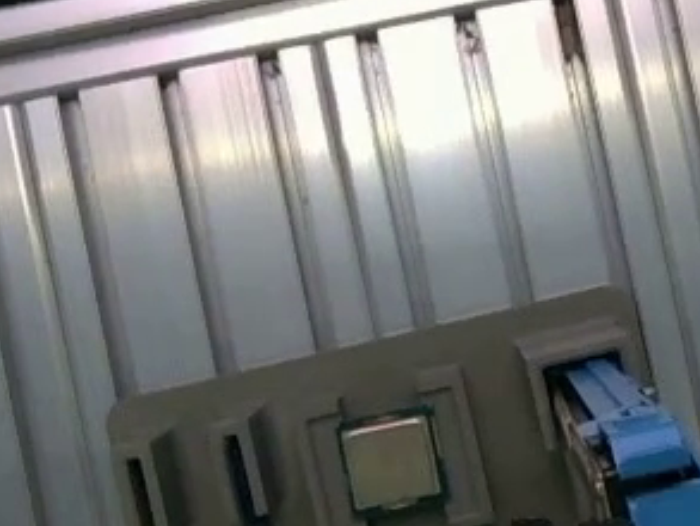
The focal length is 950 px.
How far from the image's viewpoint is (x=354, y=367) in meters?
0.37

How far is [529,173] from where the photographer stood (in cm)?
37.2

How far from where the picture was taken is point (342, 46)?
0.38 metres

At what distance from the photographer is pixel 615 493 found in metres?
0.22

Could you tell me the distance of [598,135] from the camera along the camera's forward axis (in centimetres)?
37.3

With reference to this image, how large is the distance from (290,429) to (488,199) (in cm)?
11.7

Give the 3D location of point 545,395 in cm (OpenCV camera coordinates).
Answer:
(6.9, 4.7, 33.2)

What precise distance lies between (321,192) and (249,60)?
0.06 metres

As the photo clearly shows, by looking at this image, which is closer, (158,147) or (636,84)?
(636,84)

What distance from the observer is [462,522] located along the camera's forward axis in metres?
0.36

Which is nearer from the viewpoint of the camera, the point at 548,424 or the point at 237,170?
the point at 548,424

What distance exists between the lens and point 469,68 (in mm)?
379

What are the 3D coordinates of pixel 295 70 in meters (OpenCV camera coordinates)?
(-0.021, -0.077, 0.382)

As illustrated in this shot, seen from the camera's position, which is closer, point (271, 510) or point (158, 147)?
point (271, 510)

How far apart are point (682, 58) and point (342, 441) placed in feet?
0.66

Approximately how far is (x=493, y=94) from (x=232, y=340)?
5.59 inches

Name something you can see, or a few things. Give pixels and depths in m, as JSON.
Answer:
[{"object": "blue bracket", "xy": [648, 496], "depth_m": 0.213}, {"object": "small square processor chip", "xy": [388, 460], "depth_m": 0.361}]

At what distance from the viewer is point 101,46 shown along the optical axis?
1.290 feet
